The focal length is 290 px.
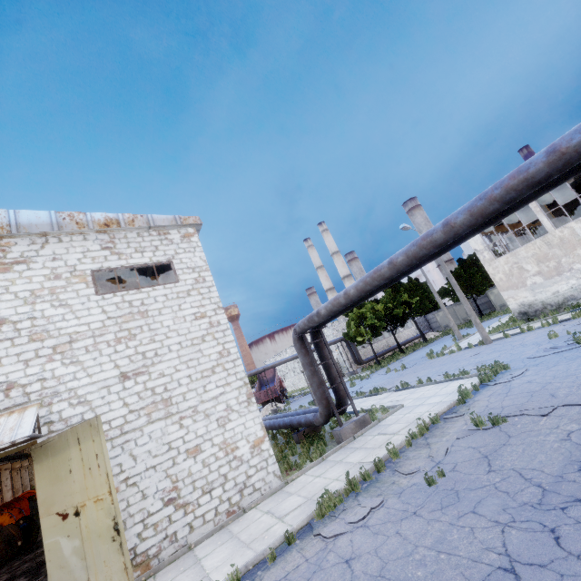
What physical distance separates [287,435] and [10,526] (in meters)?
14.2

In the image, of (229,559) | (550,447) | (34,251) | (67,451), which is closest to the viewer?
(550,447)

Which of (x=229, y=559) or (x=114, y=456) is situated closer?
(x=229, y=559)

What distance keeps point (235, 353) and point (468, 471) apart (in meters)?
8.23

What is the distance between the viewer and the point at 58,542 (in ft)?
23.5

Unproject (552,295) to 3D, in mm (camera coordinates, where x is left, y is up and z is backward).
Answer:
(-18736, -357, -20781)

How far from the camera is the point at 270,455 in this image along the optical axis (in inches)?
420

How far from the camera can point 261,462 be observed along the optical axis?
10.4 meters

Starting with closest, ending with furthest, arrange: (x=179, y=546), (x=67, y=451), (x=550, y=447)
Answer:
(x=550, y=447) → (x=67, y=451) → (x=179, y=546)

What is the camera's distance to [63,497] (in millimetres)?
7309

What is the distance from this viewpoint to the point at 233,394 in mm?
10984

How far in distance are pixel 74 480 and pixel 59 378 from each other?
3119 mm

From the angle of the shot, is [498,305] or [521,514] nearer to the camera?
[521,514]

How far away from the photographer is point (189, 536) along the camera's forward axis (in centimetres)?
869

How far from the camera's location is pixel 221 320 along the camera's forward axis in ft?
39.4

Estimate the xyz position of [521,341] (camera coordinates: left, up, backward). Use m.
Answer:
(-13.53, -3.00, -17.02)

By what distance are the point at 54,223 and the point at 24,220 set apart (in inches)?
32.1

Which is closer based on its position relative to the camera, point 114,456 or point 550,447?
point 550,447

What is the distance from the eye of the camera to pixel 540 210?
20469 millimetres

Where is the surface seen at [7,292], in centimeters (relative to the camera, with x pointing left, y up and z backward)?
(894, -7, -919)

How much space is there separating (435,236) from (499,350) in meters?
13.9

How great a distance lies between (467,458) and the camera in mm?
6930

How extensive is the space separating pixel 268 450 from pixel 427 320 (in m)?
50.8
